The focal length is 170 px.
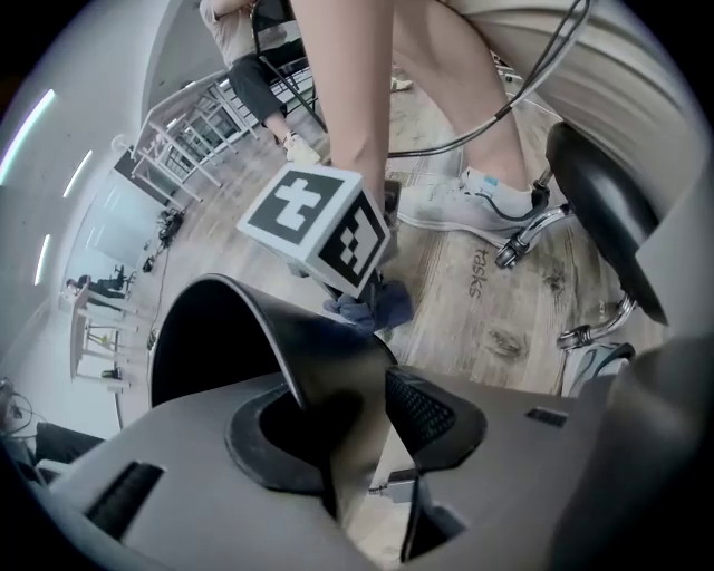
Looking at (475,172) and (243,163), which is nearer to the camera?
(475,172)

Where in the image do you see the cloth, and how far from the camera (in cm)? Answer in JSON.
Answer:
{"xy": [374, 307], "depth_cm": 22.0}

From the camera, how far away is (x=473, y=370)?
225 mm

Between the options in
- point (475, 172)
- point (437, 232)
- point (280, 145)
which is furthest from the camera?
point (280, 145)

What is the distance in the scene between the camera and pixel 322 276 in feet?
0.320

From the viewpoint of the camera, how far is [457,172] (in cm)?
36.4

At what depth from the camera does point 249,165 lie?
89.8cm

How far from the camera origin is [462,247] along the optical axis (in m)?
0.301

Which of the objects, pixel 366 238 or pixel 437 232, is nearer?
pixel 366 238

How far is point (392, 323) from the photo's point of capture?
9.78 inches

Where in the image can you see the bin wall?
(290, 346)

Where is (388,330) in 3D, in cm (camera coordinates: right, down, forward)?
(5.5, 8.1, 29.3)

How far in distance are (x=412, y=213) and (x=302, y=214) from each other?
30.1 centimetres

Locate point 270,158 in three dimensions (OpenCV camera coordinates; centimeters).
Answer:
(-51.7, -74.8, 79.0)

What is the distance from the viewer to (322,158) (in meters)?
0.575

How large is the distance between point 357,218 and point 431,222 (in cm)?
27.8

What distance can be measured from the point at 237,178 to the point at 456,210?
1306 millimetres

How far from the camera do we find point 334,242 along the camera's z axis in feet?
0.305

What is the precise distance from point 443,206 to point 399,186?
0.142 m
